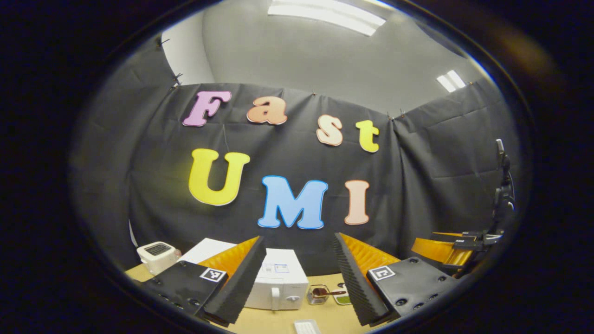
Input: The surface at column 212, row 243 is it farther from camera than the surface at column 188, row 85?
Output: No.
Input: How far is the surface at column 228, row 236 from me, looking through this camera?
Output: Approximately 0.644 m.
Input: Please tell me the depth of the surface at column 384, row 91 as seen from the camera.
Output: Approximately 1.707 m.
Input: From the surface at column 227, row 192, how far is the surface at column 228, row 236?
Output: Approximately 0.269 m.
